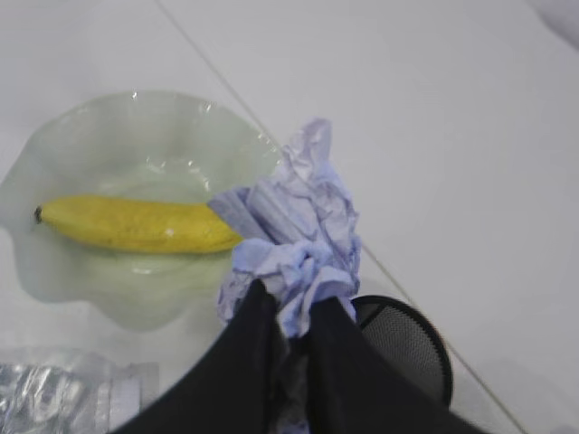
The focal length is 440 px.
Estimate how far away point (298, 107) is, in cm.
52.3
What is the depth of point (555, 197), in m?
0.529
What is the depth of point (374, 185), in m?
0.479
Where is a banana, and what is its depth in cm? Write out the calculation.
Location: (119, 223)
Opposite edges: (136, 251), (140, 201)
Apparent span = √((140 − 136)² + (251 − 201)²) = 50 px
Actual span ≈ 4.1 cm
Depth = focal length × actual span ÷ apparent span = 440 × 4.1 ÷ 50 = 36.1 cm
